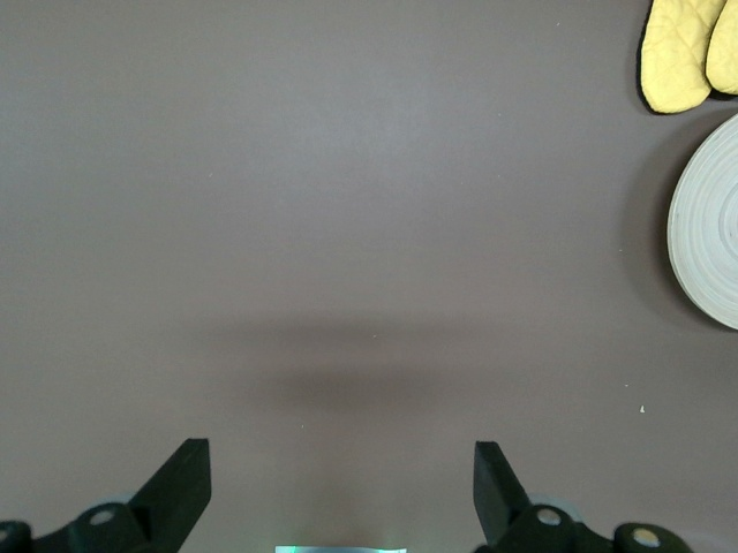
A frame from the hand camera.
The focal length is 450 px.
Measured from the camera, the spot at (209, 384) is 0.61 m away.
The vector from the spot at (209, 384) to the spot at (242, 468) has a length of 0.13 m.
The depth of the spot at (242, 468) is 0.63 m.
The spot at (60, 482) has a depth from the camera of 0.63 m.
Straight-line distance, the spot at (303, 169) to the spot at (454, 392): 0.36 m.
